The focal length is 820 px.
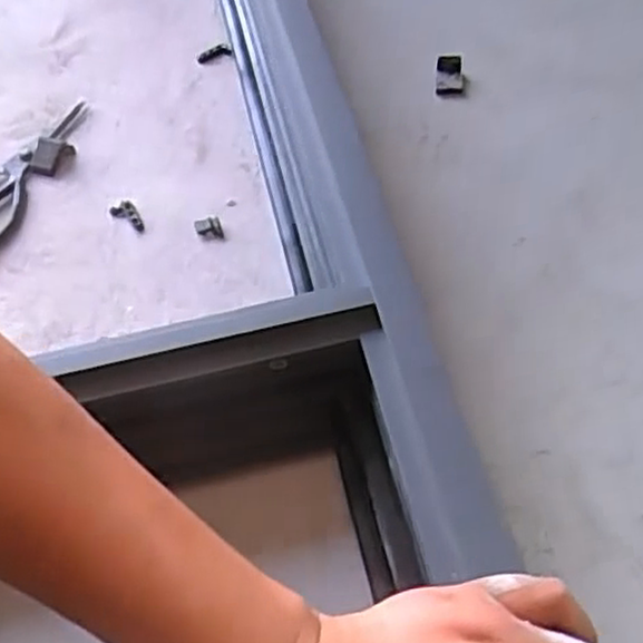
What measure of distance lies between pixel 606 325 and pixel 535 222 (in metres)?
0.09

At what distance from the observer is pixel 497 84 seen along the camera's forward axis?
2.088 feet

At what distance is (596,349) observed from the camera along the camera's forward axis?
1.584ft

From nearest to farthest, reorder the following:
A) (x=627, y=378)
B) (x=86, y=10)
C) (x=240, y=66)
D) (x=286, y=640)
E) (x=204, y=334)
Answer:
(x=286, y=640) → (x=204, y=334) → (x=627, y=378) → (x=240, y=66) → (x=86, y=10)

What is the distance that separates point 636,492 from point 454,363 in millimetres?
123

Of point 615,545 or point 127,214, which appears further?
point 127,214

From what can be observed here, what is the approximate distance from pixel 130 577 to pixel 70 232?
36.1cm

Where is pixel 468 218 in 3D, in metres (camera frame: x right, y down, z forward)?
(0.099, -0.069, 0.547)

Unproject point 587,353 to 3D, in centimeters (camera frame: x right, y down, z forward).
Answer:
(15.8, 1.9, 48.2)

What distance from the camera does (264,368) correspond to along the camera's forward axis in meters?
0.43

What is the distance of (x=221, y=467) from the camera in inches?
17.61

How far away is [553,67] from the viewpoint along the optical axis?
2.110 ft

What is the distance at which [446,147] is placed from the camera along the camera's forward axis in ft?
1.96

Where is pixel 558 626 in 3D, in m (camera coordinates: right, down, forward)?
(0.086, 0.111, 0.298)

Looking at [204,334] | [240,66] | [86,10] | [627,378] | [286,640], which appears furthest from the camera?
[86,10]

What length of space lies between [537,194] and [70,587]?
410mm

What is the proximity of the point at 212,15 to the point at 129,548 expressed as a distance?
0.58 meters

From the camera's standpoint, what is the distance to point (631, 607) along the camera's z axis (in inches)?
15.55

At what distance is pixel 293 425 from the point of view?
0.45 metres

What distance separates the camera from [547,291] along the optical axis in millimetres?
511

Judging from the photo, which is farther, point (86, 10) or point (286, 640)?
point (86, 10)

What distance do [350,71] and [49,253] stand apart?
11.42 inches
